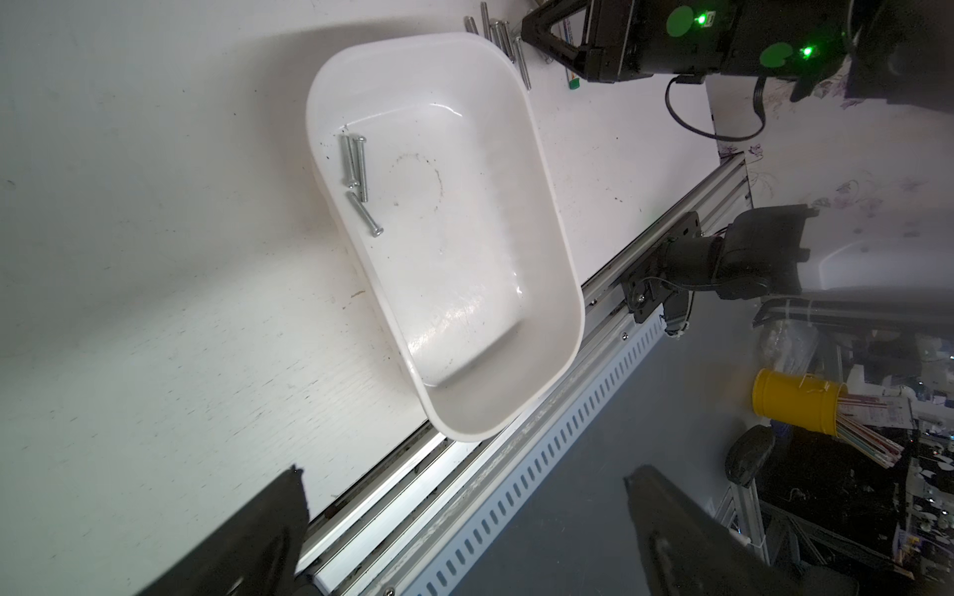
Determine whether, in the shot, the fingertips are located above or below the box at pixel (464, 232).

In the shot, the fingertips are below the box at pixel (464, 232).

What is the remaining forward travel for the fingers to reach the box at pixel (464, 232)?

It's 22.1 cm.

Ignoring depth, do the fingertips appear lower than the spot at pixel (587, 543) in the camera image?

No.

